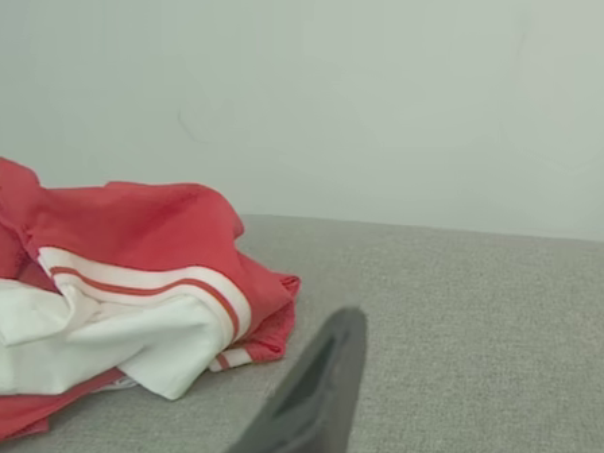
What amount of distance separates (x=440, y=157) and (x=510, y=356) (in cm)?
35.9

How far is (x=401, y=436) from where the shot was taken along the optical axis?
0.271 meters

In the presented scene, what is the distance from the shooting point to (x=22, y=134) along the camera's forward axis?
0.764 m

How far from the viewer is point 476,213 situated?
65.1 cm

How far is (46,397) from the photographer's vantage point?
12.11 inches

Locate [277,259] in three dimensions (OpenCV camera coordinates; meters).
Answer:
(-0.014, 0.022, 0.452)

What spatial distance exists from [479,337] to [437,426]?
0.073 meters

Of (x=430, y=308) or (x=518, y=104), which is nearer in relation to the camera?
(x=430, y=308)

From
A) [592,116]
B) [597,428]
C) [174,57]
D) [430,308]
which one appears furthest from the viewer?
[174,57]

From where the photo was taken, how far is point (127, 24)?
691 mm

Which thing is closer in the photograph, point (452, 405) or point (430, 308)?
point (452, 405)

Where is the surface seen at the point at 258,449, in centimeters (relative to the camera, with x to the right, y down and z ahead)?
(-0.5, 2.7, 8.1)

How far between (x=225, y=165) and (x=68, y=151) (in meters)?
0.162

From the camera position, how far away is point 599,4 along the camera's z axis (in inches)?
21.89

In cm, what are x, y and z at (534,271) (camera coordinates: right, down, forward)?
(14.7, 2.7, 40.2)

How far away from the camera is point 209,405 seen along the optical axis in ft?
1.013

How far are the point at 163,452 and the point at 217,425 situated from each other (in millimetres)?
24

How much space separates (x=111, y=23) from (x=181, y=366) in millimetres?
473

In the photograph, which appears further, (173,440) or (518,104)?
(518,104)

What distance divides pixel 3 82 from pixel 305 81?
300 mm

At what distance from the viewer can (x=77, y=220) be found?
0.330m

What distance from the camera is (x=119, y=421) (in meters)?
0.308

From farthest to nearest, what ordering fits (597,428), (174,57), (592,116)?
(174,57) → (592,116) → (597,428)
